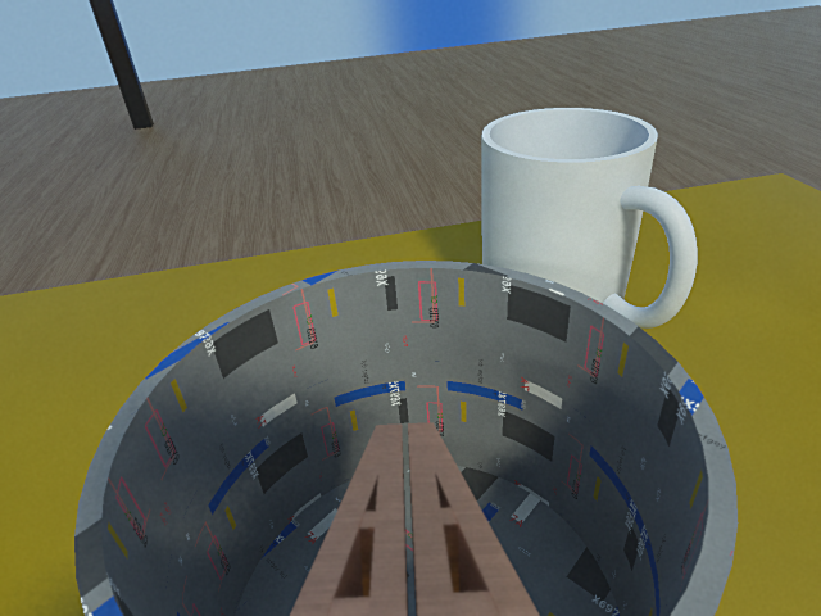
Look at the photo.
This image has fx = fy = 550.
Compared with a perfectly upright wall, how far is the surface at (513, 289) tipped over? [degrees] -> 0 deg
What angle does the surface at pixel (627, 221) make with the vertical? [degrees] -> 1 deg
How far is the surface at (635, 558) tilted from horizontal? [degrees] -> 90 deg
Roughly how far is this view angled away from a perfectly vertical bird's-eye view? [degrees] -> 55 deg
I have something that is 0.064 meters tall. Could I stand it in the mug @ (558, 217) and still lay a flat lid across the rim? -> Yep
